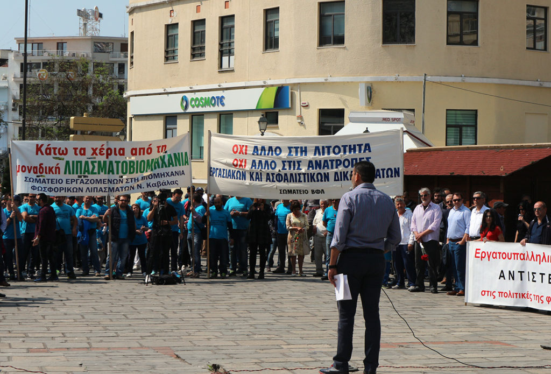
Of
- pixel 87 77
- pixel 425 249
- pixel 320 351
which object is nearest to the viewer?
pixel 320 351

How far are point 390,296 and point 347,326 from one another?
7.10 metres

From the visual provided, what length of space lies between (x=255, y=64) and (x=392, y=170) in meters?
17.3

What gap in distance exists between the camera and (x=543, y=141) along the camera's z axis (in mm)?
29734

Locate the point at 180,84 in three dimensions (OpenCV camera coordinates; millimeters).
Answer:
(-4241, -4590, 34969)

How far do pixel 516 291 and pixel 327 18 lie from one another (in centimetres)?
1915

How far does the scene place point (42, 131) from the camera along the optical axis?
62.6 m

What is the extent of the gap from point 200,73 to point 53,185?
1816 cm

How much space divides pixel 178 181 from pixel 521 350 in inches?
382

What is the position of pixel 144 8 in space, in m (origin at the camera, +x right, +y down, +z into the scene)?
(-6.22, -8.45, 37.16)

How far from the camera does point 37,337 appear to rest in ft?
31.1

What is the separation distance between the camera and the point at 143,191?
1714 centimetres

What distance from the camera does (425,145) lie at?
22578 millimetres

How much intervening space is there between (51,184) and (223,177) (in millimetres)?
3659

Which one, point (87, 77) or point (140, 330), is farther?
point (87, 77)

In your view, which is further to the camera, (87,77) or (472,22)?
(87,77)

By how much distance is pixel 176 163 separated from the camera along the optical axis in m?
17.2

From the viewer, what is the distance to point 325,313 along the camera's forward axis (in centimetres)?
1203

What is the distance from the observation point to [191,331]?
33.4ft

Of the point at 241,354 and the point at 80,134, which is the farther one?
the point at 80,134

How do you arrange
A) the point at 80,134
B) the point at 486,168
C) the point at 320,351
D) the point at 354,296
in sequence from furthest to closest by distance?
1. the point at 80,134
2. the point at 486,168
3. the point at 320,351
4. the point at 354,296

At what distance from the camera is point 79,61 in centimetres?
5766

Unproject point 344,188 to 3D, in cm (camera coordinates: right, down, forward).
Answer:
(139, 3, 1581)
